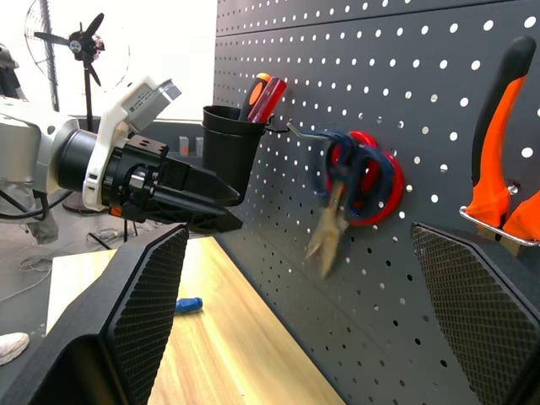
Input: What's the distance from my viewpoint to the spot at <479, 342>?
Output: roughly 7.3 centimeters
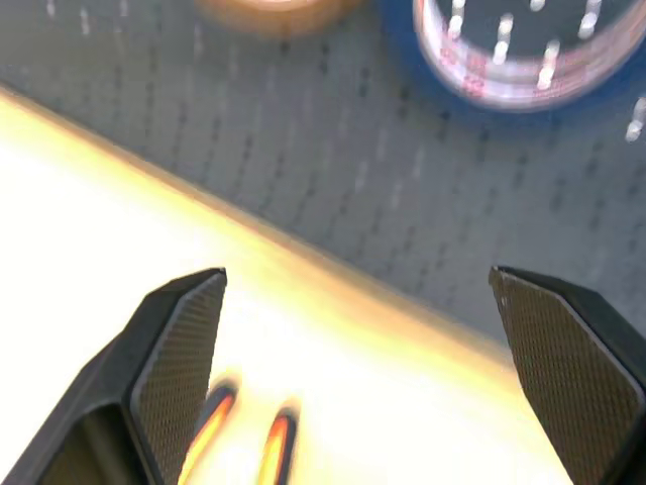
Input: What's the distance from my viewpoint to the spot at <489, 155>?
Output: roughly 19.4 centimeters
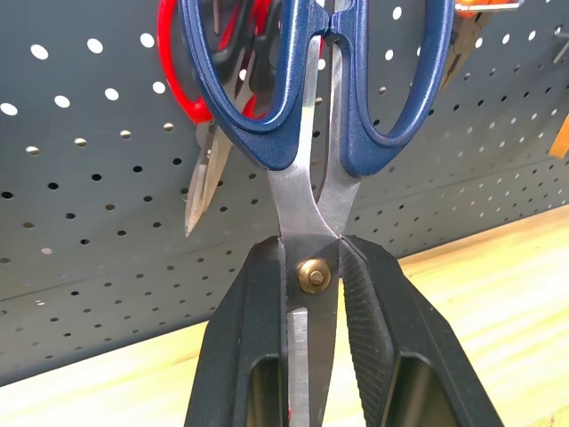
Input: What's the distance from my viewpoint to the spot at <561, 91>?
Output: roughly 30.5 centimeters
